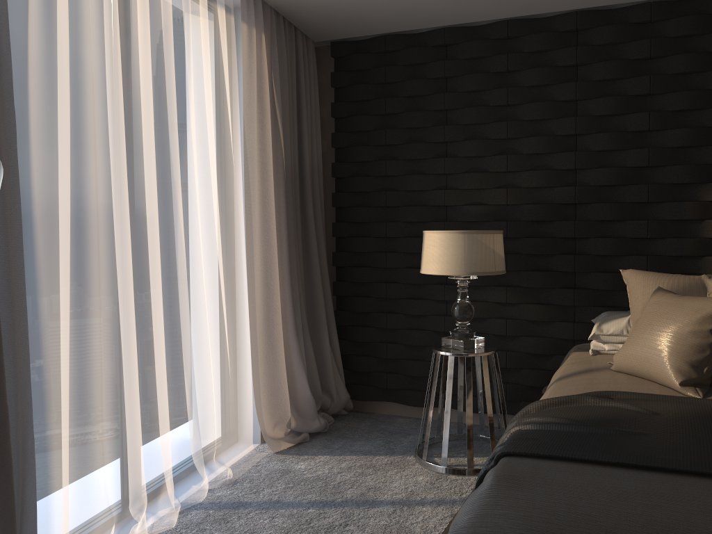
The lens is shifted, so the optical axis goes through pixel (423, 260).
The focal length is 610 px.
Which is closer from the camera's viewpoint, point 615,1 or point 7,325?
point 7,325

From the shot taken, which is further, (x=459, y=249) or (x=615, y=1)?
(x=615, y=1)

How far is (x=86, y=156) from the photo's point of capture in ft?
6.90

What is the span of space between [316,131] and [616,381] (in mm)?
2528

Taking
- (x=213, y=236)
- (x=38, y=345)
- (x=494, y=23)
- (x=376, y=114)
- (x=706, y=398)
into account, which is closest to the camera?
(x=38, y=345)

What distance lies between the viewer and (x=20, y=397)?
175 centimetres

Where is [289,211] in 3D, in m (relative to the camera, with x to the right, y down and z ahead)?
(-0.79, -0.29, 3.62)

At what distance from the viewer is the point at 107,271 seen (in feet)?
7.32

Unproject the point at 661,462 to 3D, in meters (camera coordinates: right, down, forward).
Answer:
(0.64, 0.54, 1.65)

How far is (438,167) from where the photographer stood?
3.84 metres

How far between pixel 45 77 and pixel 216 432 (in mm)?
1813

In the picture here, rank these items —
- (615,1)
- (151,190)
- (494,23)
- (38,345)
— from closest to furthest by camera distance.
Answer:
(38,345) < (151,190) < (615,1) < (494,23)

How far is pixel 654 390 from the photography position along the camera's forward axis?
2367 mm

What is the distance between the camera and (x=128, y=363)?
7.48 ft

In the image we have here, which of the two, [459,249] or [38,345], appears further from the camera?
[459,249]

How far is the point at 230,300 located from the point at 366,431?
48.8 inches

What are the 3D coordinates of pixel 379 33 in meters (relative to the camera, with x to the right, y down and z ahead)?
(-0.28, -1.46, 3.91)

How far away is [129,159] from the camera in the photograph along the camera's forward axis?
2.36m

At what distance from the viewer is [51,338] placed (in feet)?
6.41

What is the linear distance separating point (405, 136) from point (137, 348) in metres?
2.14

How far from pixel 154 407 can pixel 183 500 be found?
58 centimetres

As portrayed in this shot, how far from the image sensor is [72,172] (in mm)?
2095

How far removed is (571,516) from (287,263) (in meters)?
2.33
